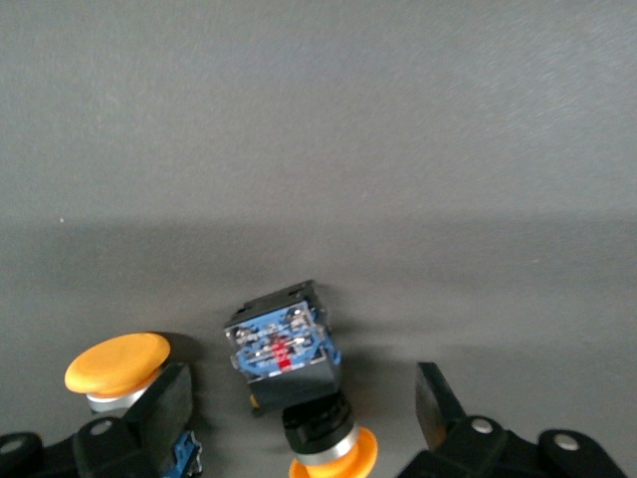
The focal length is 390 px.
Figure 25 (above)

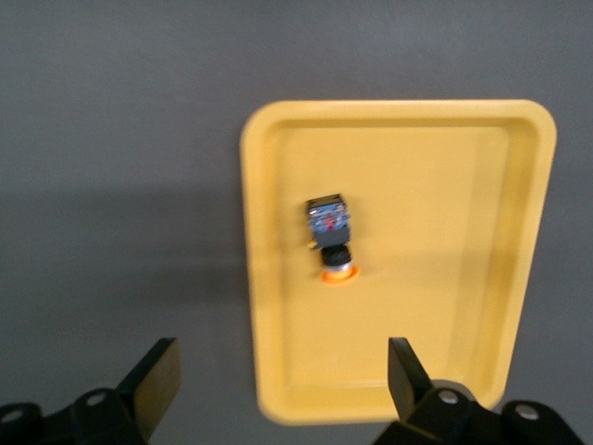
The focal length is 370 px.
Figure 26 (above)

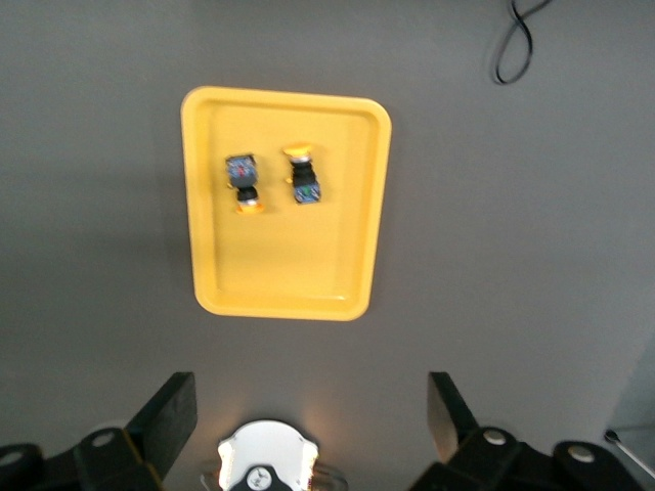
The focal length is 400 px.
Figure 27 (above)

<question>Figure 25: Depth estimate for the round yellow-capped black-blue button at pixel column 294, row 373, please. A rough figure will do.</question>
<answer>0.15 metres or so.</answer>
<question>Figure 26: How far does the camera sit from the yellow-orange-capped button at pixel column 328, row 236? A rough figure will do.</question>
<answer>0.32 metres or so.</answer>
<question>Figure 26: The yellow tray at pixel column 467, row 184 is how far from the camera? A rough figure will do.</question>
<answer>0.34 metres from the camera.</answer>
